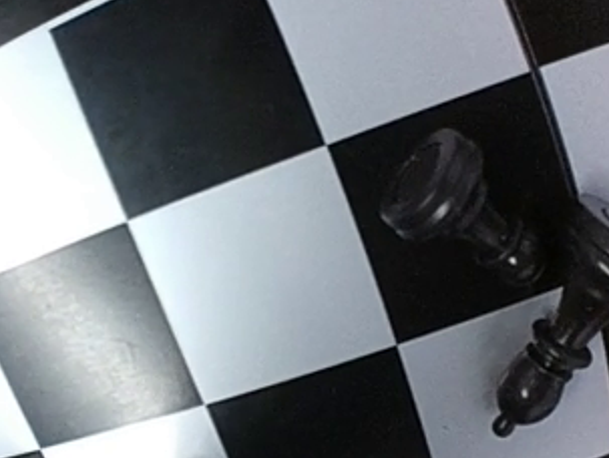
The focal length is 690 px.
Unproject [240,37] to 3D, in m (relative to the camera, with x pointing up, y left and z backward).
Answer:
(0.027, 0.009, -0.095)

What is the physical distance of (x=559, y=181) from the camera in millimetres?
97

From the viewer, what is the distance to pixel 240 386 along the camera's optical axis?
10.5cm

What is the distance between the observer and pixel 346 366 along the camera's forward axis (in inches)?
4.08

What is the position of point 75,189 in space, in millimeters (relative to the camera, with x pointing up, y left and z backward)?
(6, 34, -100)

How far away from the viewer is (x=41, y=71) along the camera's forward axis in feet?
0.316

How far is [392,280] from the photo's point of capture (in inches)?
3.96

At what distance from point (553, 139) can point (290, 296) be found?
4.5 centimetres

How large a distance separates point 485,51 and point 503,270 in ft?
0.101

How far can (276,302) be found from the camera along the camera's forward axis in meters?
0.102

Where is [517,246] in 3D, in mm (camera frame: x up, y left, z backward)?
(-2, -30, -94)

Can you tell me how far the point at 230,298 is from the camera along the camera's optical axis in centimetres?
10.2

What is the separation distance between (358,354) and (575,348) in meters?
0.033

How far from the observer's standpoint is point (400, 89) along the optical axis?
95mm

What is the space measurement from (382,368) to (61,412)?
5.3 cm

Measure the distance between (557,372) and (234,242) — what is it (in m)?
0.051

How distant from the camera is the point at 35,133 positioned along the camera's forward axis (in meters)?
0.098
